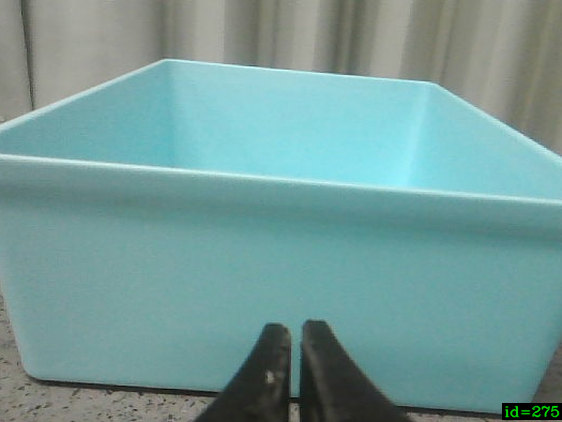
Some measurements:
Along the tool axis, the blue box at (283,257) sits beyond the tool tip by 8.0 cm.
